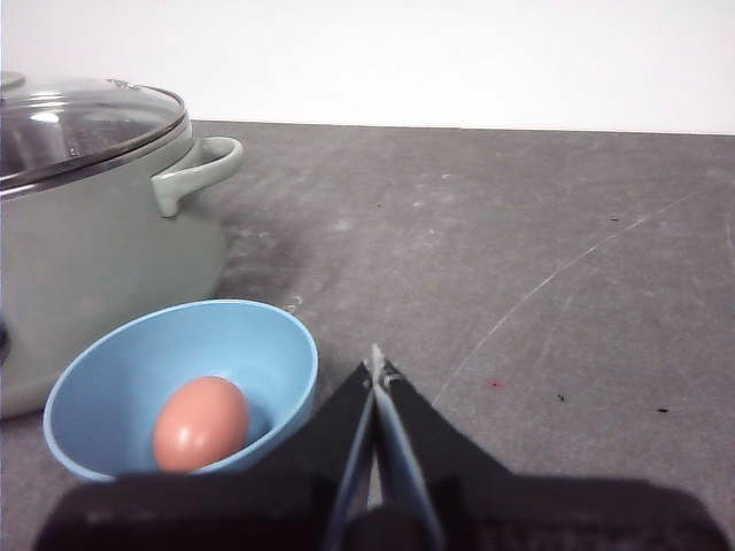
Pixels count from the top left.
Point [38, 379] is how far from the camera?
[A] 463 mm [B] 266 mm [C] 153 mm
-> B
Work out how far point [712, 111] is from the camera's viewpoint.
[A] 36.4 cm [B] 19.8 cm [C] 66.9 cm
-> C
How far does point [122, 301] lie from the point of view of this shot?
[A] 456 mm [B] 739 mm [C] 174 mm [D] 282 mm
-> D
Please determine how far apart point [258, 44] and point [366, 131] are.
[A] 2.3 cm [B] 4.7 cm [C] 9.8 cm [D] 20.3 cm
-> D
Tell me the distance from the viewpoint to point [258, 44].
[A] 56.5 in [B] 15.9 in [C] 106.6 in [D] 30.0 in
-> D
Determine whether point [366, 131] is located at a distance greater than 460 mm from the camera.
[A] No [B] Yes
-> B
